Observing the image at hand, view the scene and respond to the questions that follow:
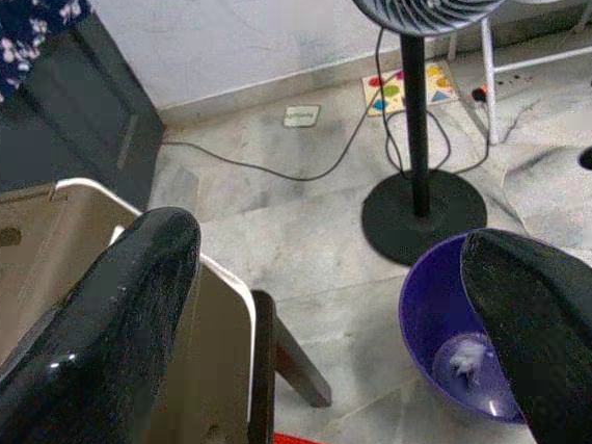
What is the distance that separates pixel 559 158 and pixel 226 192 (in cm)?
86.1

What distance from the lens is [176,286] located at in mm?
87

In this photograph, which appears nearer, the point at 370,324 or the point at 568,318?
the point at 568,318

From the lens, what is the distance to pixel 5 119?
0.804m

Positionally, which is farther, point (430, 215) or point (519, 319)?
point (430, 215)

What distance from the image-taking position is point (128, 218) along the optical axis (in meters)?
0.296

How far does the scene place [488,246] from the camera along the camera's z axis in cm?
9.3

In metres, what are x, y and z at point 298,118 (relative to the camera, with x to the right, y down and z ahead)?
(0.007, -0.325, 1.312)

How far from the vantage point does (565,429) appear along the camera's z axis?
0.068m

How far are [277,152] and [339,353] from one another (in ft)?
2.042

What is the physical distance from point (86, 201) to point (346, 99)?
1.143m

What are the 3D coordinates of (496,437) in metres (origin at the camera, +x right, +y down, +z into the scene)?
(0.348, 0.373, 0.731)

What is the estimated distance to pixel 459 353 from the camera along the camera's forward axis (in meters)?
0.801

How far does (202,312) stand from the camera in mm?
334

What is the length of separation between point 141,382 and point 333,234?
0.975 m

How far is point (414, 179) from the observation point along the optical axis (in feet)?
2.919

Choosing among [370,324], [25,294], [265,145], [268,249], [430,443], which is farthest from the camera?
[265,145]

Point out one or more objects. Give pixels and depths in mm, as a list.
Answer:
- pale scrap [466,356]: 795 mm
